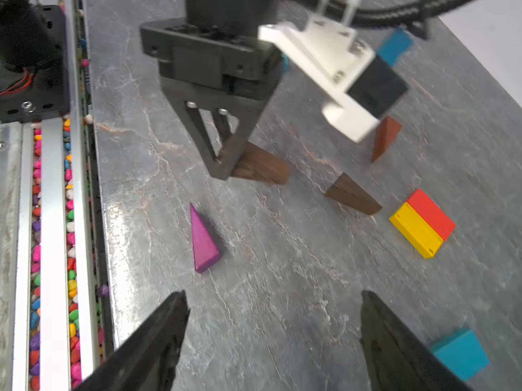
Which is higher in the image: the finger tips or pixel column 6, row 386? the finger tips
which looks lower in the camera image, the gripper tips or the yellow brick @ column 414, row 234 the gripper tips
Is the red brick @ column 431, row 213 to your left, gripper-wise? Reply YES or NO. NO
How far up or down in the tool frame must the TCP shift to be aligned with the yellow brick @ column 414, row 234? 0.102 m down
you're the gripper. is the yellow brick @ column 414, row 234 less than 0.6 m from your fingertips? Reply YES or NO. YES
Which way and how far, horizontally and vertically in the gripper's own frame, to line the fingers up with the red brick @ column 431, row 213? 0.206 m right, 0.091 m down
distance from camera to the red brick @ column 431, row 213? 0.306 m
